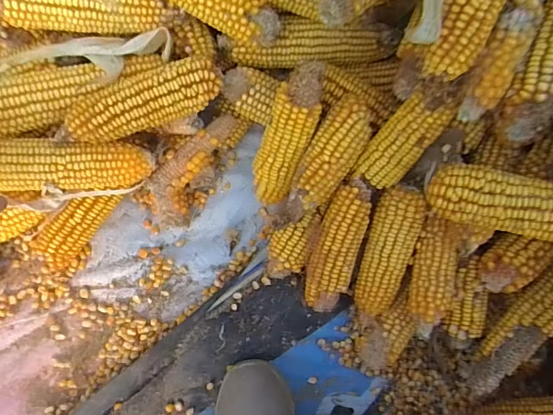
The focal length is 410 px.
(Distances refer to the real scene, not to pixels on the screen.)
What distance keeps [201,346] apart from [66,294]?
0.572 ft

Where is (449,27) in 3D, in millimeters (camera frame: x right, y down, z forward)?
(131, -133, 326)

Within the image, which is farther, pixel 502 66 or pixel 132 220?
pixel 132 220

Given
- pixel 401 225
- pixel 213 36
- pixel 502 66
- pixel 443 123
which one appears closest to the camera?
pixel 502 66

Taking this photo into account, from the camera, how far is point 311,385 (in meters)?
0.50

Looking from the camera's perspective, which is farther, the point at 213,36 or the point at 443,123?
the point at 213,36

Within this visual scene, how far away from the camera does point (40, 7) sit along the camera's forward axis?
1.387 feet

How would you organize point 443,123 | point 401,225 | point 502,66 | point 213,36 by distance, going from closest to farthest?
point 502,66, point 443,123, point 401,225, point 213,36

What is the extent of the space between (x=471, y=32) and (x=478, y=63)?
0.04 metres

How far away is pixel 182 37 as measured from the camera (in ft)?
1.56

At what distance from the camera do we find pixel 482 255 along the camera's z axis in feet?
1.43

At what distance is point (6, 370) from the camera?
19.25 inches

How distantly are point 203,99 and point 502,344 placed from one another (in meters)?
0.41

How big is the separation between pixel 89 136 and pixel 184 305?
215mm

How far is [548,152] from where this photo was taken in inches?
15.86

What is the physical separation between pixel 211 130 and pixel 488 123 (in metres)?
0.29

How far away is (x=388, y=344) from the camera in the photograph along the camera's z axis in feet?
1.52

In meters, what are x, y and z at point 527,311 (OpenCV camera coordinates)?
(0.264, 0.110, 0.412)

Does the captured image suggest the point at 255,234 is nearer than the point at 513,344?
No

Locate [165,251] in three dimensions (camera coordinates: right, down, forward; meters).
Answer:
(-0.134, 0.057, 0.512)

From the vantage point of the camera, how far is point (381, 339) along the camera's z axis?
467mm

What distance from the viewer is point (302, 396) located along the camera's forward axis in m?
0.50

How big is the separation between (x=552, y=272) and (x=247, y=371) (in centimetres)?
34.8
